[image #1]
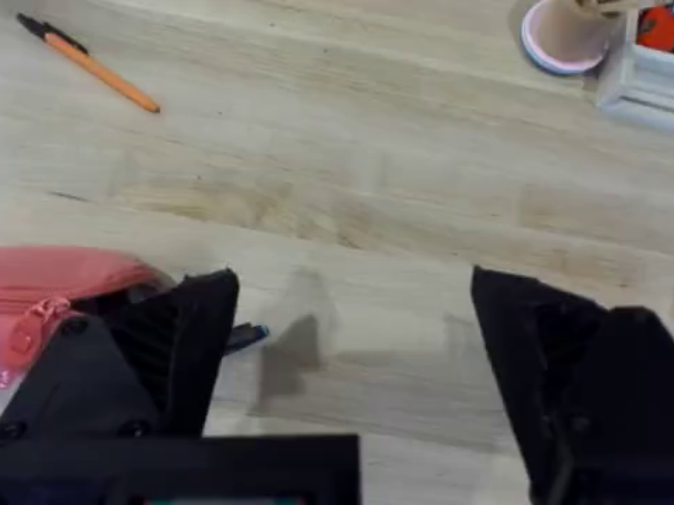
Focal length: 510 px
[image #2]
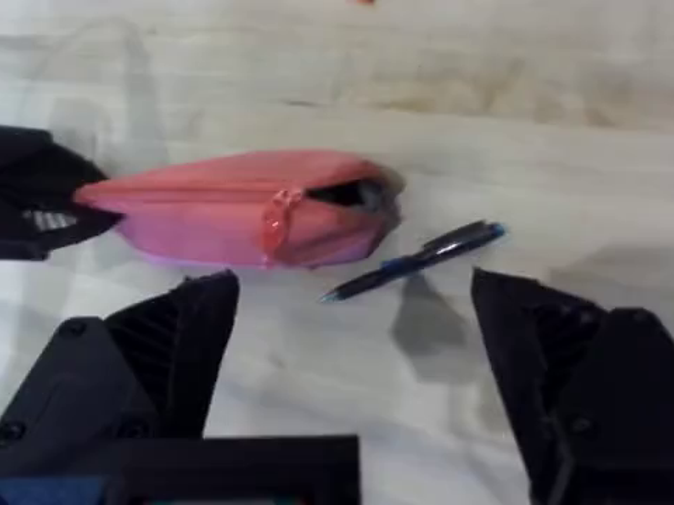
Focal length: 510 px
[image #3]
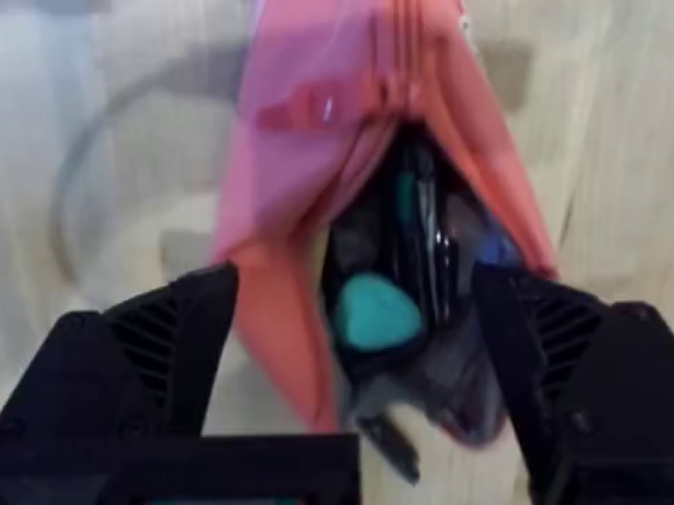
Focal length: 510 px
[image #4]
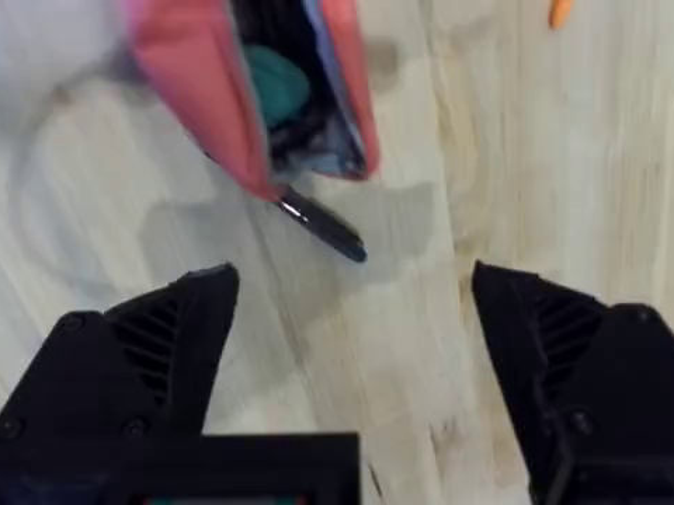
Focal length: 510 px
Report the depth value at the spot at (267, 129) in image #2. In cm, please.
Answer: 42.6
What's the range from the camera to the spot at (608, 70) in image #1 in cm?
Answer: 45.0
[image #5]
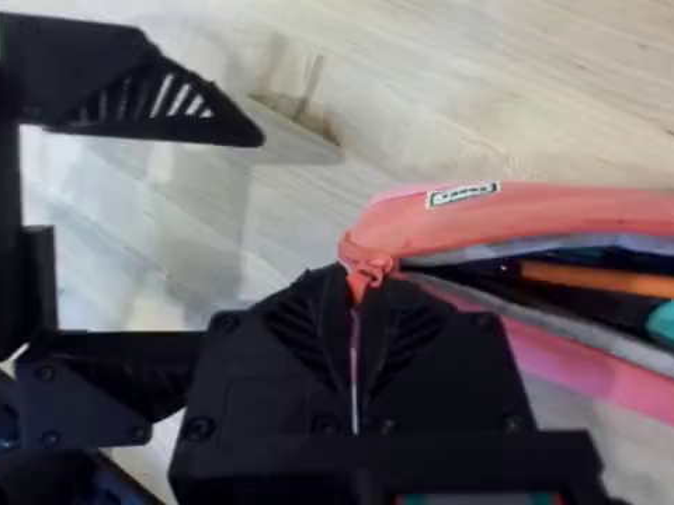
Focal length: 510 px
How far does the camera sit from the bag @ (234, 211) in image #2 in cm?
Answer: 33.5
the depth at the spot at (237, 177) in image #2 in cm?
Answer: 34.2
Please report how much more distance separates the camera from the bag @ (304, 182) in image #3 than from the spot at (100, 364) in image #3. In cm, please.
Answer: 7.4
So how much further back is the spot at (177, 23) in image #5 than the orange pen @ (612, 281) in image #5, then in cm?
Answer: 12.0
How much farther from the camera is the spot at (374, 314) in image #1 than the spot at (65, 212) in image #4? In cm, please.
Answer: 9.6
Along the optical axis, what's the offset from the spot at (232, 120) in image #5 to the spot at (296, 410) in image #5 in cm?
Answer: -10.6
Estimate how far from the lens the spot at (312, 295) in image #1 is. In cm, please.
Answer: 40.2
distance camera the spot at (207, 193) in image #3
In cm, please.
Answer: 25.2
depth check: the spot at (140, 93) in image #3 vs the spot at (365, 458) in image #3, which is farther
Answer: spot at (365, 458) in image #3
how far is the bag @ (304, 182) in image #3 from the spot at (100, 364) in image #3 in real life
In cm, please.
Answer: 10.2
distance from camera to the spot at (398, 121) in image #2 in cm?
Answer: 38.3
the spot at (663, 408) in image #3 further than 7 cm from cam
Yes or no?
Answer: yes
